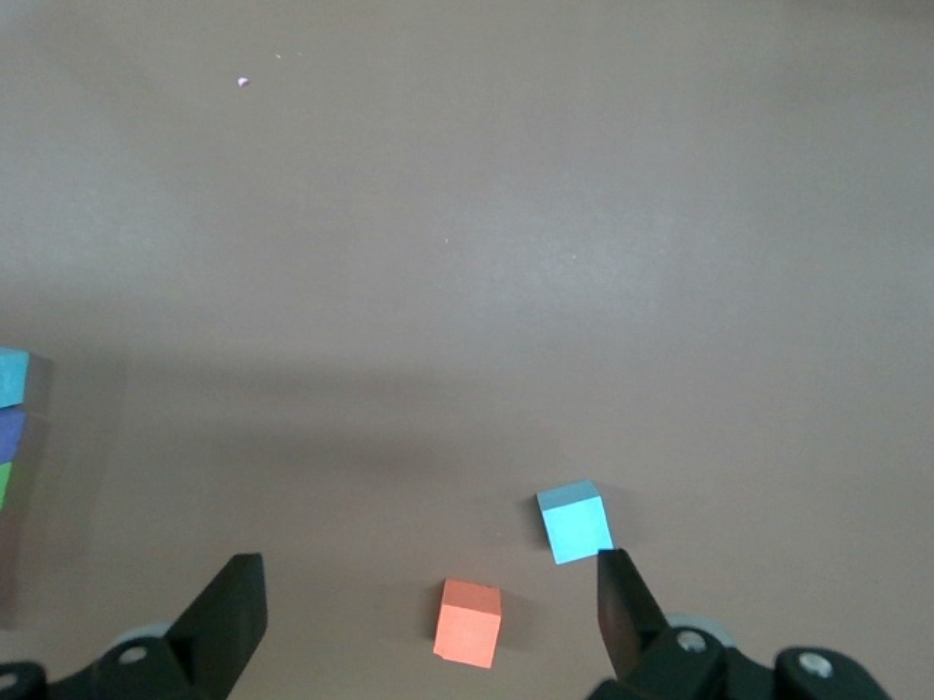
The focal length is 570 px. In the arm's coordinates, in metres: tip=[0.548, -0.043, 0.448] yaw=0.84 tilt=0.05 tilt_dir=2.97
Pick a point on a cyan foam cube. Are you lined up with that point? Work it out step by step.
Cyan foam cube: pixel (572, 509)
Spot straight below the gripper: (468, 376)
Gap right in the picture ≈ 0.106 m
Gap up in the picture ≈ -0.130 m
Picture right, in the arm's axes = (cos(yaw), sin(yaw)) = (cos(0.84), sin(0.84)) = (0.667, 0.745)
Picture up, in the arm's axes = (-sin(yaw), cos(yaw)) = (-0.745, 0.667)
Move = gap right * picture right + gap up * picture up = 0.106 * (0.667, 0.745) + (-0.130) * (-0.745, 0.667) = (0.168, -0.008) m
Target = tip + move = (0.548, -0.043) + (0.168, -0.008) = (0.716, -0.051) m
Distance to move = sqrt(0.168^2 + (-0.008)^2) = 0.168 m
Lined up (within 0.02 m)? 0.168 >= 0.02, so no
